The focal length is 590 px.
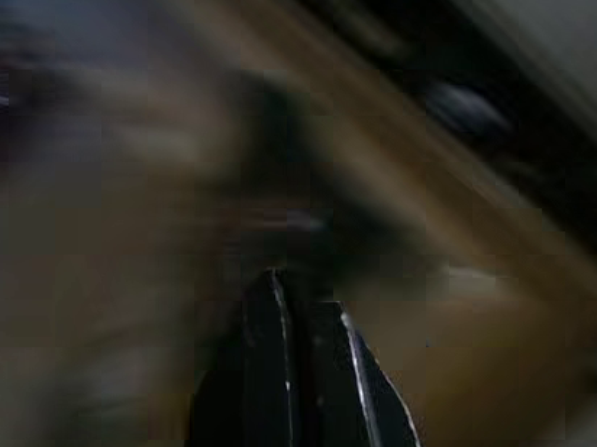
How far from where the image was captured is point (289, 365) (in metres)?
0.079

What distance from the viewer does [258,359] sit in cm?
7.7

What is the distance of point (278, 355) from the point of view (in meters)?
0.078

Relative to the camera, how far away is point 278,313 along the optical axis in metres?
0.086

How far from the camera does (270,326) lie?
0.083 metres

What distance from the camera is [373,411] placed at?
0.241 feet

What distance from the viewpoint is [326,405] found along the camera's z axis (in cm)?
7.2

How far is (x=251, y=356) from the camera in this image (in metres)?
0.077

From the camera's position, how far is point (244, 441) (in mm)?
68
